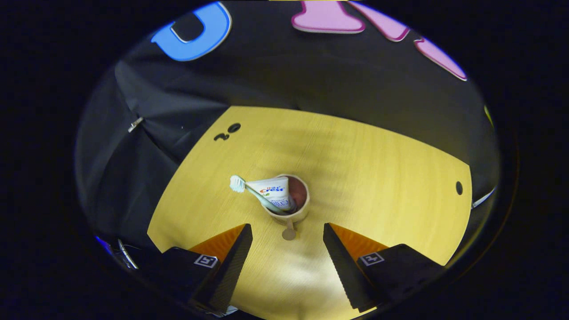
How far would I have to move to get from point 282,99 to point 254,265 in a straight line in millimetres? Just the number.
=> 521
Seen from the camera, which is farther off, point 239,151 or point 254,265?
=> point 239,151
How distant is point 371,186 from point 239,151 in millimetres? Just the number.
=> 386
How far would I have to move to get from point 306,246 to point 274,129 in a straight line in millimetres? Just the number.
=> 387
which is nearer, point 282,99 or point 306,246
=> point 306,246
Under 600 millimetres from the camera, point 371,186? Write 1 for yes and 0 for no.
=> 1
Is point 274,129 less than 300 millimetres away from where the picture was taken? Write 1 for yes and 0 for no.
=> 0
